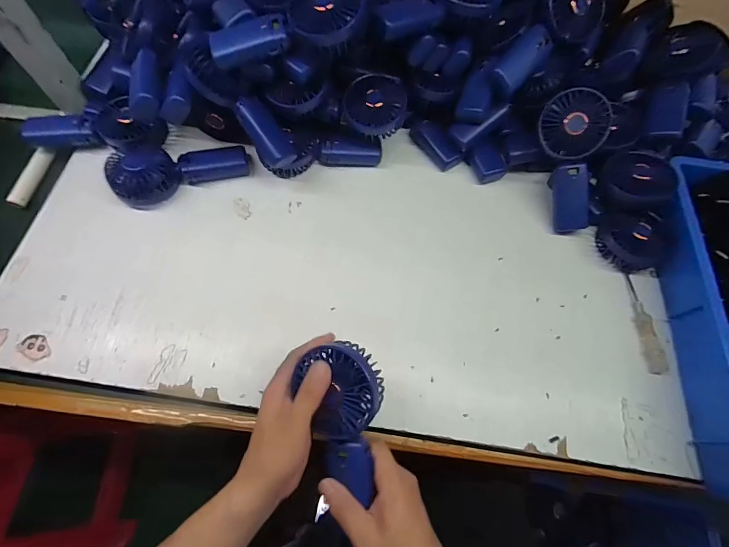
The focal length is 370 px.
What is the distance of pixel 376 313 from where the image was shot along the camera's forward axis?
471 mm

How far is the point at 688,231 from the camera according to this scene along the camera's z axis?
0.464m

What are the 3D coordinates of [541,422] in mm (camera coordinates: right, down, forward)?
(208, 175, 430)

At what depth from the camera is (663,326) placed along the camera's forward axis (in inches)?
19.18

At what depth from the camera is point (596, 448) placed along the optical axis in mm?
417

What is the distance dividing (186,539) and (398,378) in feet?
0.823

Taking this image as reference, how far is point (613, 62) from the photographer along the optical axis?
0.492m

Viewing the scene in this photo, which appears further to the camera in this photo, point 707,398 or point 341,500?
point 707,398

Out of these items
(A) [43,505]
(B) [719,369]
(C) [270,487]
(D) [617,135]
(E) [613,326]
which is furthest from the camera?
(A) [43,505]

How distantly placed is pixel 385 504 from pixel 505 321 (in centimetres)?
26.8

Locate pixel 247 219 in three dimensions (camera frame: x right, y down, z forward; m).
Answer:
(-0.166, -0.077, 0.517)

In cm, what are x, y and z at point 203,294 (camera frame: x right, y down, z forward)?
(-20.6, 2.7, 46.8)

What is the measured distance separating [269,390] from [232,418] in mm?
117

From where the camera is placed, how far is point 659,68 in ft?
1.709

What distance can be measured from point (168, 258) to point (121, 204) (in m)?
0.112

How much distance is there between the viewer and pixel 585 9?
0.480 metres

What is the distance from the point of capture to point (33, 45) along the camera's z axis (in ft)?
1.550

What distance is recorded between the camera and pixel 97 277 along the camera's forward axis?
18.37 inches

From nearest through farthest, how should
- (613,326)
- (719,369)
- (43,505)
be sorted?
1. (719,369)
2. (613,326)
3. (43,505)

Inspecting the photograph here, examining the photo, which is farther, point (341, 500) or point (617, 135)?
point (617, 135)

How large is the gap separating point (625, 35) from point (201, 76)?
57.7 centimetres

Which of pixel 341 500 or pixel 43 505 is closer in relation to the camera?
pixel 341 500

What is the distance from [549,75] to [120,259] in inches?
24.75
